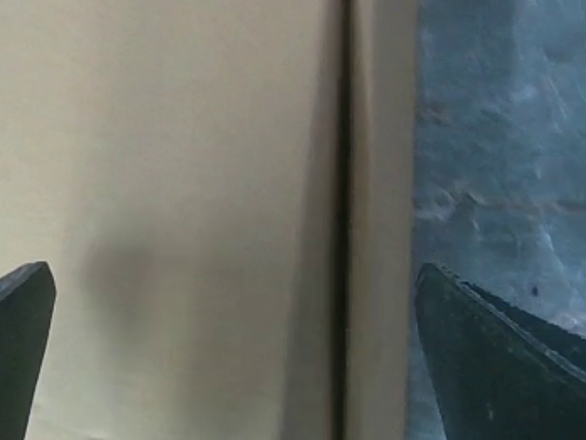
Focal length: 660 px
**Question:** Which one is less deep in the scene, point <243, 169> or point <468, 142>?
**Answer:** point <243, 169>

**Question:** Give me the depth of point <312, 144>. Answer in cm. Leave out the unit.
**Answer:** 13.6

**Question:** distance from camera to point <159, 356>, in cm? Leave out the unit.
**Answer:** 14.3

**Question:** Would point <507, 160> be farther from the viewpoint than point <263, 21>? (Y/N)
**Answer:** Y

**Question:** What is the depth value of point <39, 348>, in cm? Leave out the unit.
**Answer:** 13.7

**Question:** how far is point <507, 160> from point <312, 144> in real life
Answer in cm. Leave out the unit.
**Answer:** 8.8

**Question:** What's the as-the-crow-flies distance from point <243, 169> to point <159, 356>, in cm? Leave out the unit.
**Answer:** 4.5

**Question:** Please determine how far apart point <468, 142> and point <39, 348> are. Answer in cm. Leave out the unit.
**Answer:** 13.6

